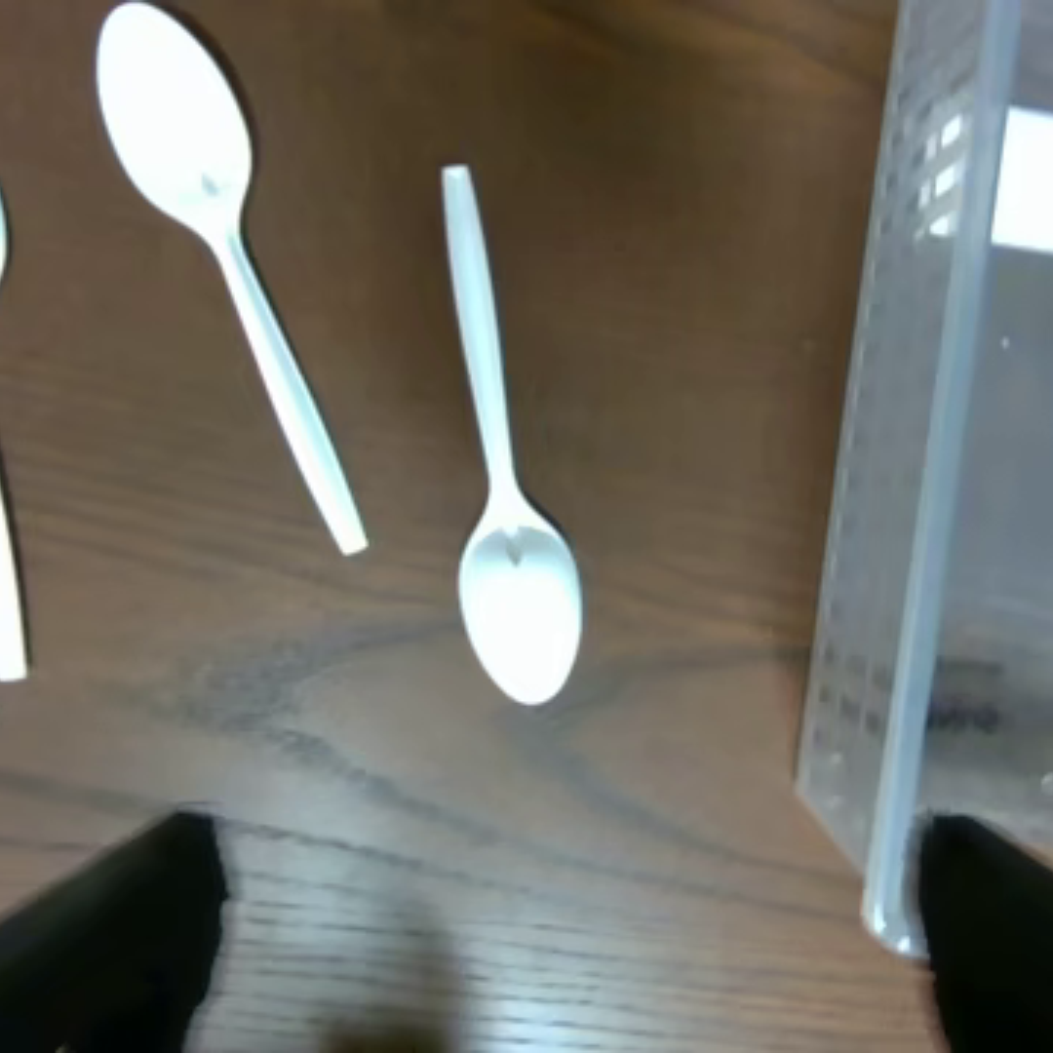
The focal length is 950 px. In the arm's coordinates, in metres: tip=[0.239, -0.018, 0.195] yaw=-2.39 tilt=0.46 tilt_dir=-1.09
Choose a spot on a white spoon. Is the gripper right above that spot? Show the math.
White spoon: pixel (525, 612)
Going straight down, the gripper lands at: (470, 625)
Error right in the image ≈ 0.018 m
Error up in the image ≈ 0.004 m
Image right, in the arm's axes = (cos(yaw), sin(yaw)) = (cos(-2.39), sin(-2.39)) = (-0.731, -0.683)
Image up, in the arm's axes = (-sin(yaw), cos(yaw)) = (0.683, -0.731)
Move = error right × image right + error up × image up = 0.018 × (-0.731, -0.683) + 0.004 × (0.683, -0.731) = (-0.010, -0.015) m
New position = tip + move = (0.239, -0.018) + (-0.010, -0.015) = (0.229, -0.033) m
Distance to move = √((-0.010)² + (-0.015)²) = 0.018 m
Lined up (within 0.02 m)? 0.018 < 0.02, so yes
